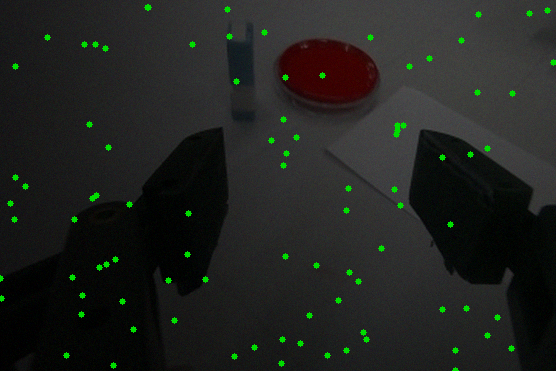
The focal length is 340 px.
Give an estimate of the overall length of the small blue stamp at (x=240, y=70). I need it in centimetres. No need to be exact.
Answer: approximately 6 cm
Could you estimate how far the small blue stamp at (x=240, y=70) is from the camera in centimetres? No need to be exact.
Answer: approximately 20 cm
